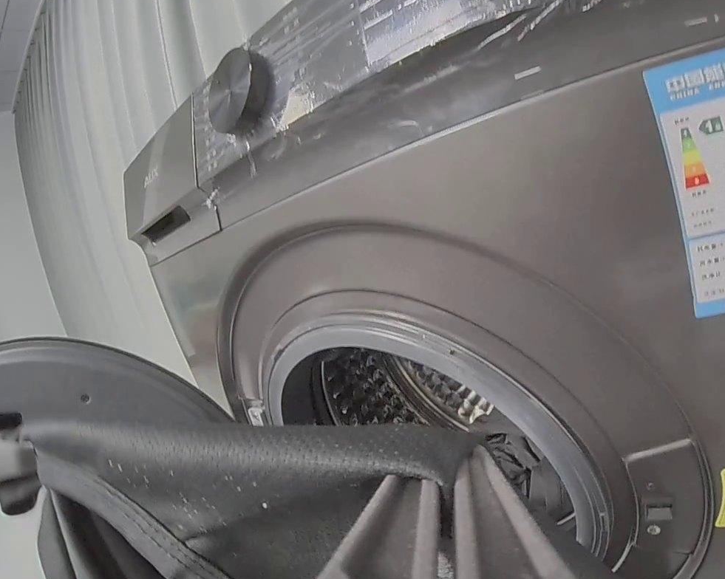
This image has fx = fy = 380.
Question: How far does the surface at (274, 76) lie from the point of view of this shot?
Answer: 225mm

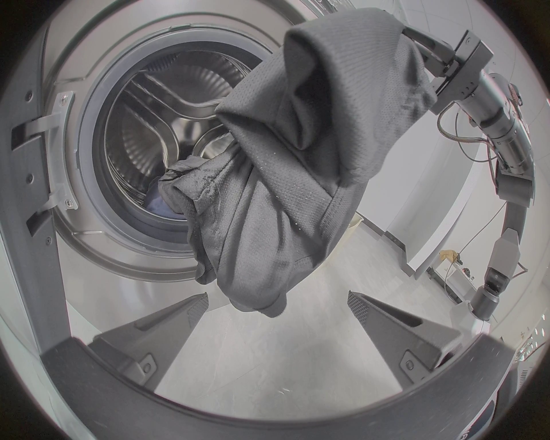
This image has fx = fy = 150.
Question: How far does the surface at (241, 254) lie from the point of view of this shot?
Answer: 90mm

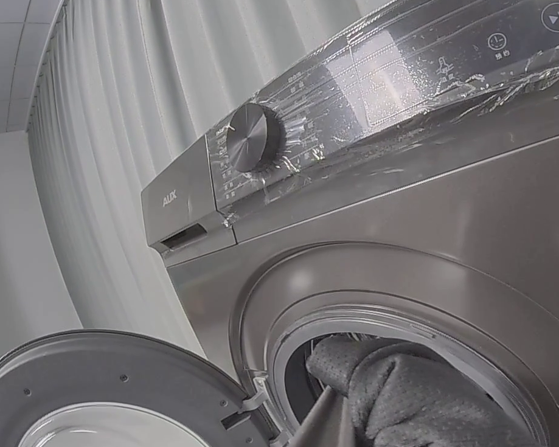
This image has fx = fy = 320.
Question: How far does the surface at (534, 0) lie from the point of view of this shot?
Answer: 111mm

